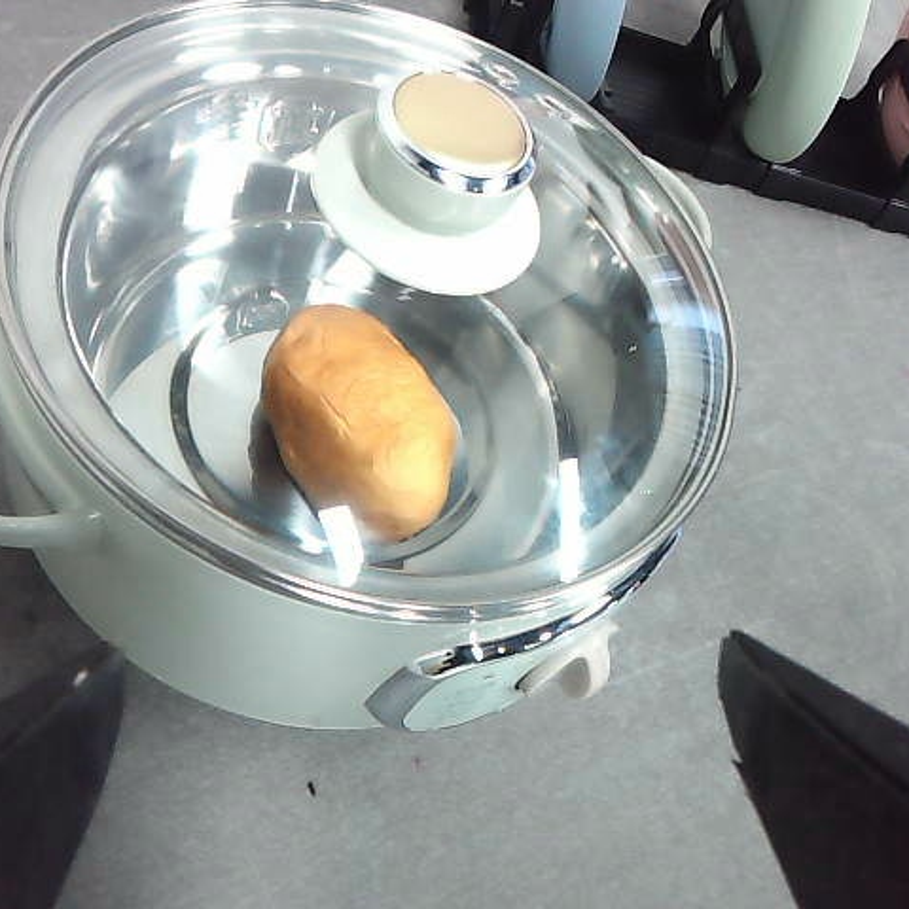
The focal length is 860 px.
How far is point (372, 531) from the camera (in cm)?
30.8
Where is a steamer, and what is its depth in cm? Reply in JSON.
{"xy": [250, 635], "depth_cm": 24.0}
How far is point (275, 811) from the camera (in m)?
0.320
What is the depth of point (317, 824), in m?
0.323
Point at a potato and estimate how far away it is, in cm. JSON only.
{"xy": [358, 419], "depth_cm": 29.2}
